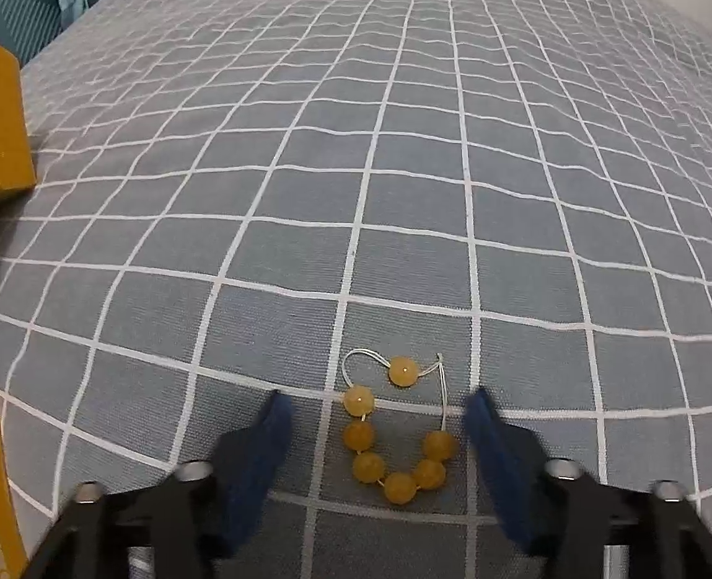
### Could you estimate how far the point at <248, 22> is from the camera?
~0.349 m

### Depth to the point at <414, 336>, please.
~0.132 m

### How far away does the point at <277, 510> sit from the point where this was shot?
~0.099 m

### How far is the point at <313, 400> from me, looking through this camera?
~0.118 m

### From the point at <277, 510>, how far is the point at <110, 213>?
~0.171 m

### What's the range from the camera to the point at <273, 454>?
~0.090 m

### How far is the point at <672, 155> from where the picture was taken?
~0.222 m

